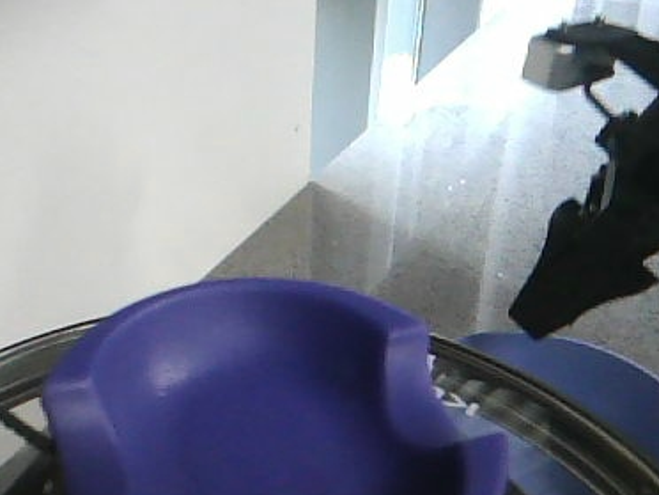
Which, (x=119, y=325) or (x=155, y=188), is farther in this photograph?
(x=155, y=188)

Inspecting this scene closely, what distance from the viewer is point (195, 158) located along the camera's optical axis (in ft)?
2.069

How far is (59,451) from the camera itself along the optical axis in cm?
9.9

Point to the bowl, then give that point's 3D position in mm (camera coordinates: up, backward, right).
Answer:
(642, 416), at (-93, -495, 172)

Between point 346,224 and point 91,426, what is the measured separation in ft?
2.236

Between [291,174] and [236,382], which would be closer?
[236,382]

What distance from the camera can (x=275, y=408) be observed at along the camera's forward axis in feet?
0.382

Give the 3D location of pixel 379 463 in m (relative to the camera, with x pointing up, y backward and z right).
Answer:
(-0.027, -0.108, 0.006)

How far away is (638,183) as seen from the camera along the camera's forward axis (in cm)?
42.3

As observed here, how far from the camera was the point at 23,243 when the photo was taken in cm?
46.7

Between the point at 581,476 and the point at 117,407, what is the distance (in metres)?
0.112

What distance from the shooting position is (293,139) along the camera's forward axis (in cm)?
80.3

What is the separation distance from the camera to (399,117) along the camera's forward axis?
1.027 metres

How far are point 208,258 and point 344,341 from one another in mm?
575

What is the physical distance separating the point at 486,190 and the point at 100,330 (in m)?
0.764

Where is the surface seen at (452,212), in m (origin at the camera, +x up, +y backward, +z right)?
(0.032, -0.809, 0.112)

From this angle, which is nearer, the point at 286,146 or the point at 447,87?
the point at 286,146

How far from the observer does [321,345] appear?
0.122 metres
